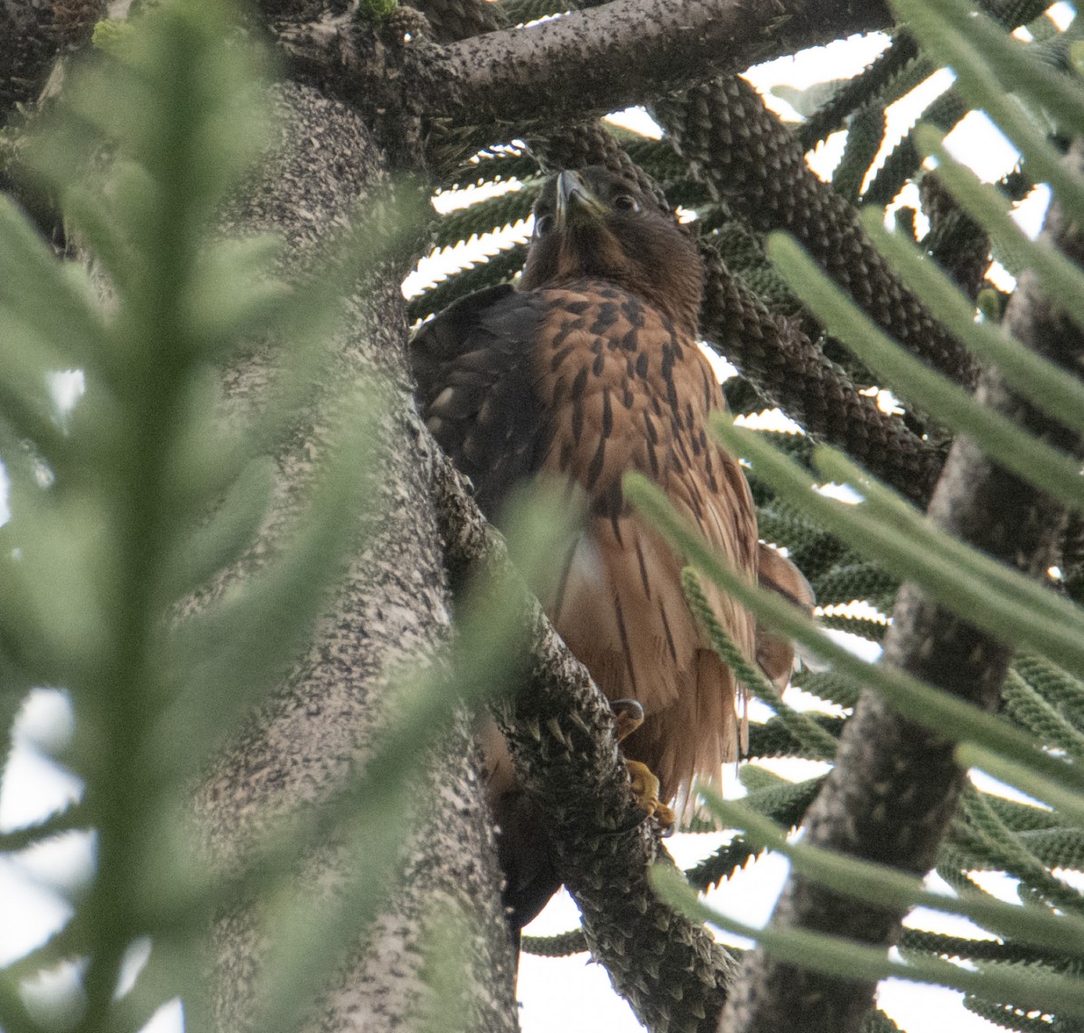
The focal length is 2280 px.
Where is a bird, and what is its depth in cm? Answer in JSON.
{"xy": [579, 437], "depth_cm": 118.2}
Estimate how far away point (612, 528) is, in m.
1.164
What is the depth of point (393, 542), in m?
0.766
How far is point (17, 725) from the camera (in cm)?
52.0
